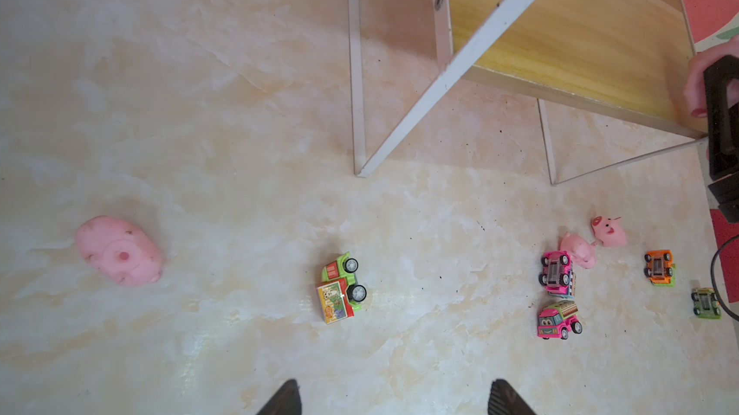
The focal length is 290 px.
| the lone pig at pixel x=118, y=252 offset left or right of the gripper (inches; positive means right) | -7.0 |
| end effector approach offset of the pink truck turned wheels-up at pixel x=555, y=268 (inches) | 9.1 |
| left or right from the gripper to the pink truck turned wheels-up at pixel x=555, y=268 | right |
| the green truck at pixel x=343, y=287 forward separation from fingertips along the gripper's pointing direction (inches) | 5.1 |
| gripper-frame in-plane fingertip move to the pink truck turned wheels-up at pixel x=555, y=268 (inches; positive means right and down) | 7.6, 4.5 |
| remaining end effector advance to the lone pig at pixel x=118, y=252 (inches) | 3.8 |
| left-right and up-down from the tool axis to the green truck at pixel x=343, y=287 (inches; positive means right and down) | -1.7, 2.4 |
